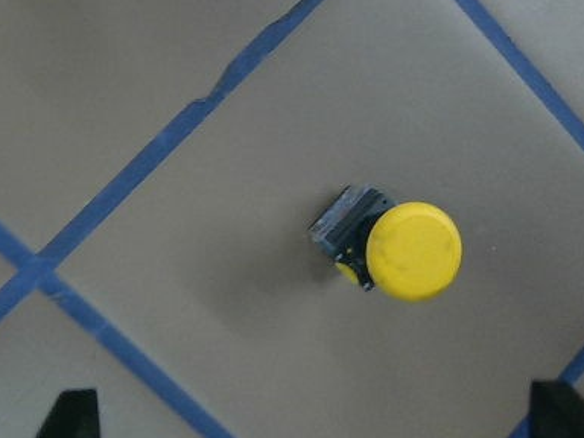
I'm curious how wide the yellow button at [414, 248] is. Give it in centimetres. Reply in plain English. In reality, the yellow button at [414, 248] is 3.7 centimeters wide.
